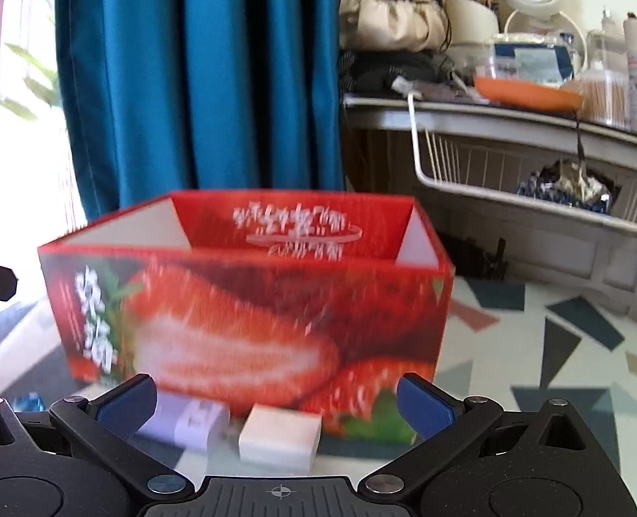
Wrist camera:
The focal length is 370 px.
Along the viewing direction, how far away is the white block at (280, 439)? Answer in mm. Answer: 205
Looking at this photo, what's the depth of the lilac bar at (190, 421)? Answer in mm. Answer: 213
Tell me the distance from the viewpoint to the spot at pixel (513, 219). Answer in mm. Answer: 883
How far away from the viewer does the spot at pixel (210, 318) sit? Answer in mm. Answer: 219
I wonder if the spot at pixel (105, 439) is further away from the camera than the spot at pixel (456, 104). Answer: Nope
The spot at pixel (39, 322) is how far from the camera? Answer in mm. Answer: 357
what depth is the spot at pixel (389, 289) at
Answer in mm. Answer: 193
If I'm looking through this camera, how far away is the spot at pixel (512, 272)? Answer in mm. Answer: 898
